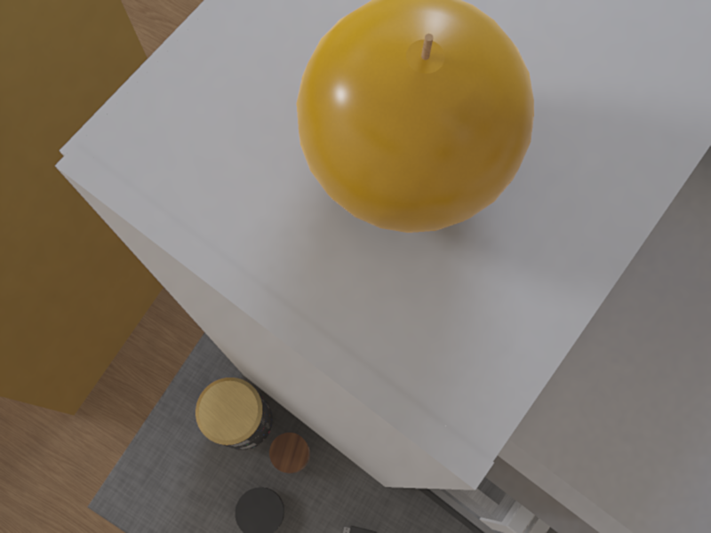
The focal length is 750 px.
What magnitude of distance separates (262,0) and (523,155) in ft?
0.463

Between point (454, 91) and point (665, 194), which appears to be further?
point (665, 194)

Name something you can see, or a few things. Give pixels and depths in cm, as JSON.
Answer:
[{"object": "cap", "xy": [259, 511], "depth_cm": 81.2}, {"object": "can", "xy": [234, 414], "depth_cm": 73.9}, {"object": "cylinder", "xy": [289, 453], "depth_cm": 81.3}]

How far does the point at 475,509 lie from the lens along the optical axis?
1.881 feet

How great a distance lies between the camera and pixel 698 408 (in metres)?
0.391

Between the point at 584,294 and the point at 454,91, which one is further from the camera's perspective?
the point at 584,294

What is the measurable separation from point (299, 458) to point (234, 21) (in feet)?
1.912

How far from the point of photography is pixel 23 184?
101.7 centimetres

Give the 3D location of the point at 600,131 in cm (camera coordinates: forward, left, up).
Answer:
(30.8, -10.1, 5.5)

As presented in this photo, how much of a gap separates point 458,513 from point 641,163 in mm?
522

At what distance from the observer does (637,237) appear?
296mm

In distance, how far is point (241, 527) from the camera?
2.649 feet

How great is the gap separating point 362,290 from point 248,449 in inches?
23.49

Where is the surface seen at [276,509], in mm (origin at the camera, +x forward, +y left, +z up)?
(813, 85, -263)

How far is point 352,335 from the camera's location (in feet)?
0.929

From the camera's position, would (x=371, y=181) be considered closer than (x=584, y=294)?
Yes

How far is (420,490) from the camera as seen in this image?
822 mm

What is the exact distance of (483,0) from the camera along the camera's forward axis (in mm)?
325
